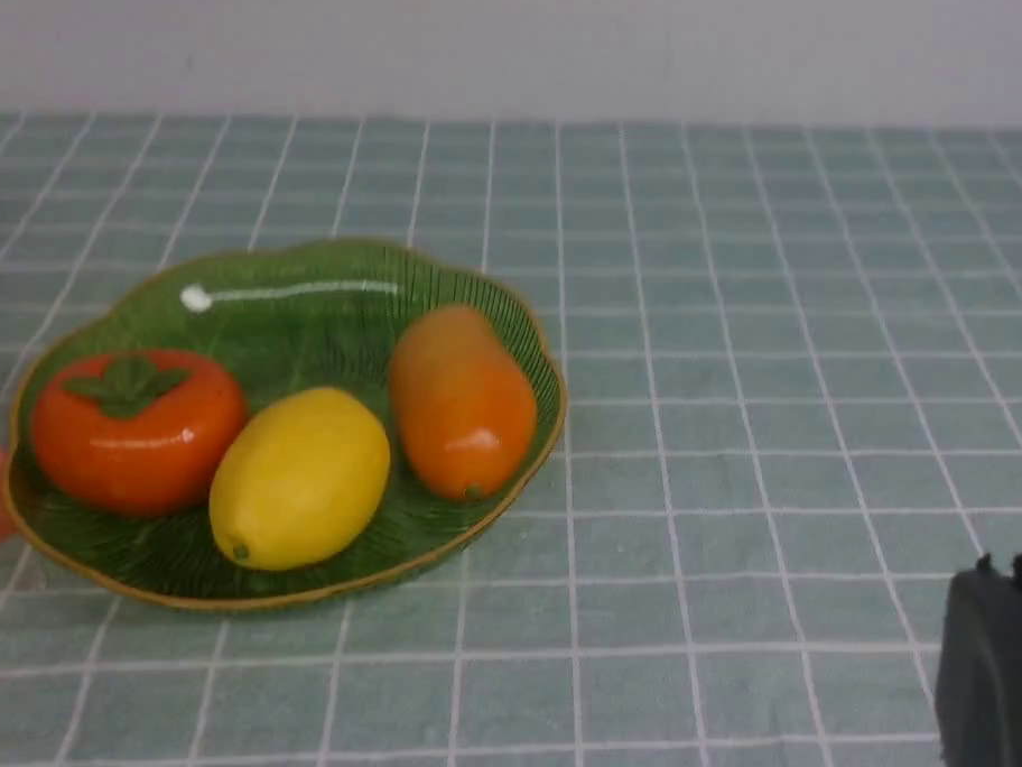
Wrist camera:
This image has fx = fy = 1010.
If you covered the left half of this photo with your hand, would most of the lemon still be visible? no
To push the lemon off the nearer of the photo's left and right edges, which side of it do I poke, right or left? right
